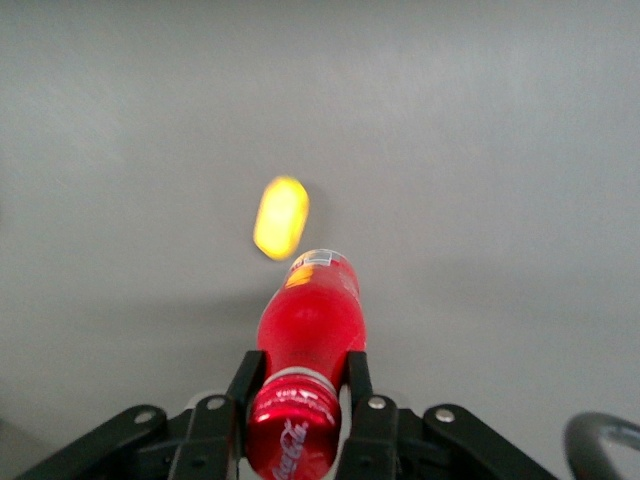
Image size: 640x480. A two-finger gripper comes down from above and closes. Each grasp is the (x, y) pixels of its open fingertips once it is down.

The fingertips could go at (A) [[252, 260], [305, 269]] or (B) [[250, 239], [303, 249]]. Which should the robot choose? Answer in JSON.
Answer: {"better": "B", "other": "slips"}

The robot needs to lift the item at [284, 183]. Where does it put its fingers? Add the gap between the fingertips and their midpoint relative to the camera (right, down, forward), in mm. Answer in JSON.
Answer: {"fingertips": [[253, 208], [313, 226]], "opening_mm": 65, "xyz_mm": [-43, -24, 405]}

